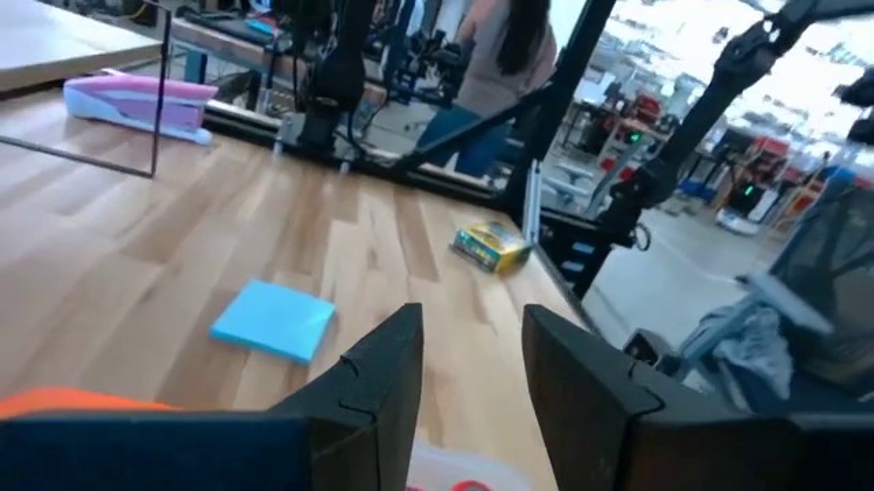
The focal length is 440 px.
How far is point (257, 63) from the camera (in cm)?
166.8
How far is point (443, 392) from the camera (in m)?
0.36
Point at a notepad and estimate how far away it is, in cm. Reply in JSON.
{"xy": [275, 319], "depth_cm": 35.8}
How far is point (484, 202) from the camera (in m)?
0.83
